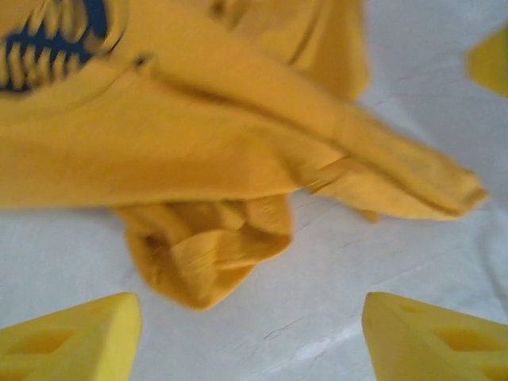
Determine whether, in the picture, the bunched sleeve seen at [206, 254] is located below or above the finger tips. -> above
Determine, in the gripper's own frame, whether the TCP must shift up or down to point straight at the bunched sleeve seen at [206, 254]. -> down
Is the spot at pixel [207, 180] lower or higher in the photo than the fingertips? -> higher
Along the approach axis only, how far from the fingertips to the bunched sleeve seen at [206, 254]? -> 3.9 inches
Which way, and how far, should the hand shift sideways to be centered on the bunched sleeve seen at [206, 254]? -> 1.1 inches left
